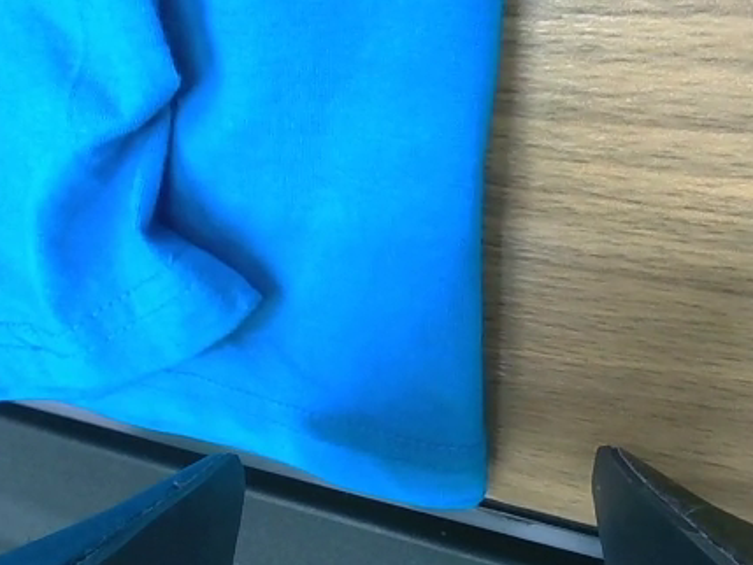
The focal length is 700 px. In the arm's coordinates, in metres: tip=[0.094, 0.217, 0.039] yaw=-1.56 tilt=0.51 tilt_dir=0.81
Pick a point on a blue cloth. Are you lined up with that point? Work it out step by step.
Blue cloth: at (229, 257)
Going straight down, the gripper lands at: (439, 433)
Offset right in the image ≈ -0.051 m
Offset up in the image ≈ 0.038 m
Image right, in the arm's axes = (cos(yaw), sin(yaw)) = (cos(-1.56), sin(-1.56)) = (0.011, -1.000)
Image up, in the arm's axes = (-sin(yaw), cos(yaw)) = (1.000, 0.011)
Move = offset right · image right + offset up · image up = -0.051 · (0.011, -1.000) + 0.038 · (1.000, 0.011) = (0.037, 0.051) m
Target = tip + move = (0.094, 0.217) + (0.037, 0.051) = (0.131, 0.268) m
Length of the move = √(0.037² + 0.051²) = 0.063 m
Lined up (within 0.02 m)? 0.063 ≥ 0.02, so no
